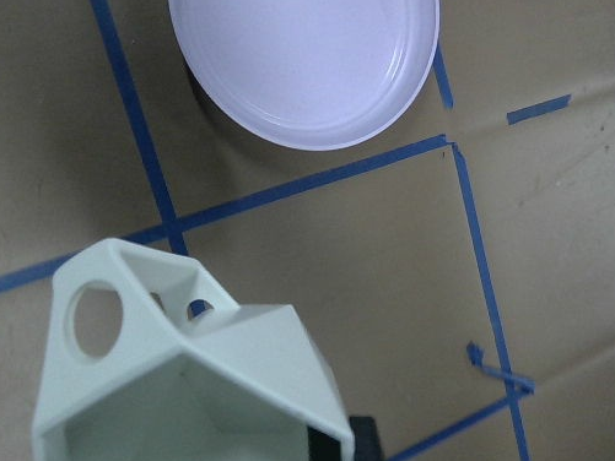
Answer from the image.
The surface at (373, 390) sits 45.5 centimeters from the camera.
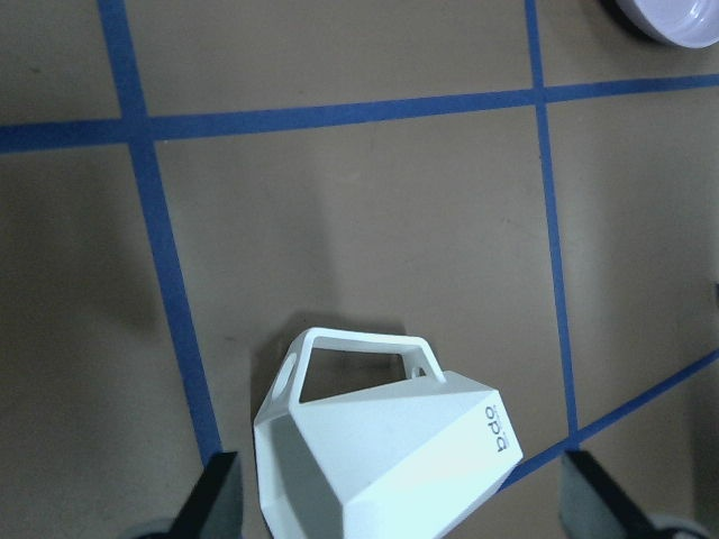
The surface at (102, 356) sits 21.2 centimeters from the camera.
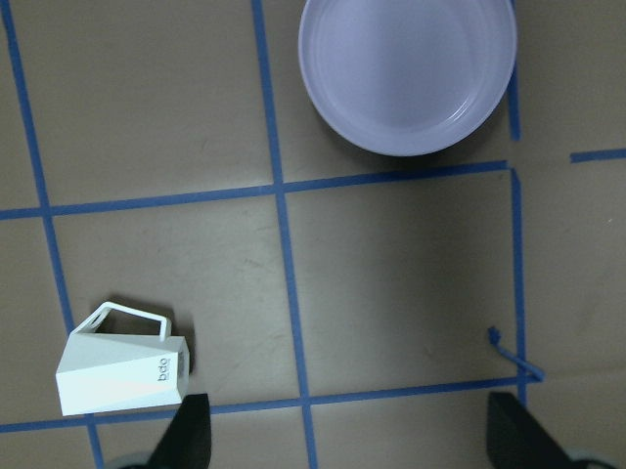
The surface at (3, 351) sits 48.1 centimeters from the camera.
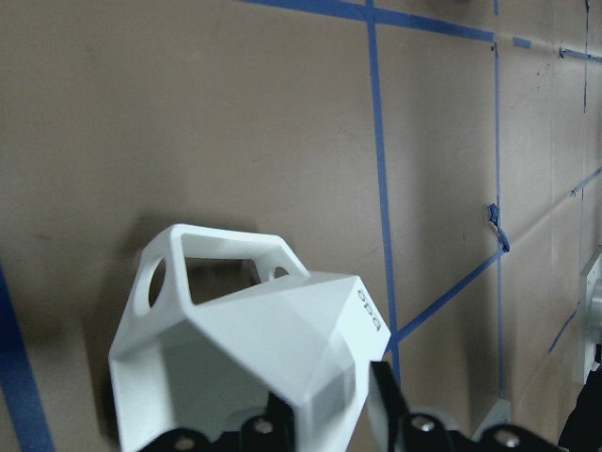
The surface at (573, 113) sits 74.1 centimeters from the camera.
